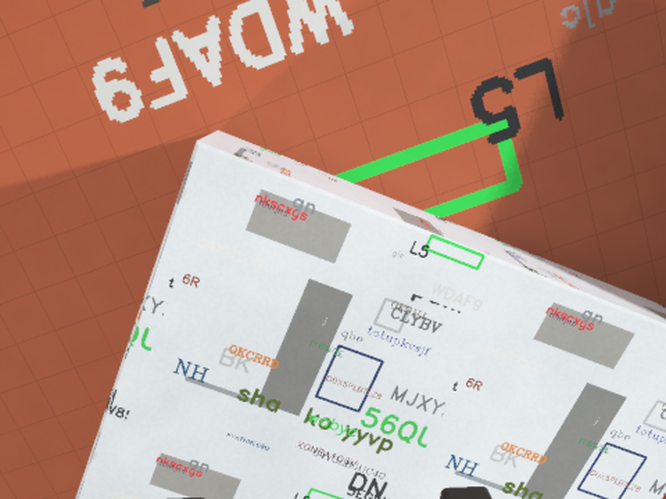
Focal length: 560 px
### Distance between pixel (81, 386) and the box at (386, 356) please
Use millimetres.
96 mm

### What's the camera depth reading for the box at (386, 356) in millimetres?
128 mm

### Along the viewing direction, how far away is pixel (212, 182) in millimetres?
115 mm

### How far does pixel (576, 47) lie from the point of view of this shot in millimetres?
145 mm

### Checking: how far is pixel (81, 386) from my camera right now in millimetres?
163 mm

### Compute the depth of pixel (573, 377) in camera coordinates. Use millimetres.
132 mm

### distance from camera to pixel (111, 189) in millimetres?
147 mm

### Pixel (110, 277) further away than pixel (472, 251)?
yes

